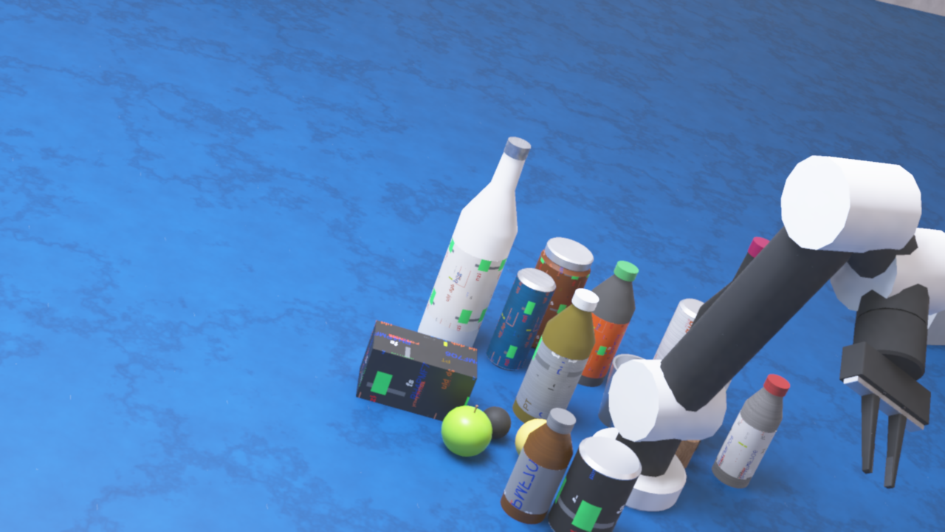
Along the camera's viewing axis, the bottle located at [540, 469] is 1.55 m out.
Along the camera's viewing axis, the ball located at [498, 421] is 1.68 m out.
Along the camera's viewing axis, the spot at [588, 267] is 1.88 m out.
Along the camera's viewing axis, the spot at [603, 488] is 1.53 m out.
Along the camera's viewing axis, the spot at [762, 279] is 1.49 m out.
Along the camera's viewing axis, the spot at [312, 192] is 2.12 m out.
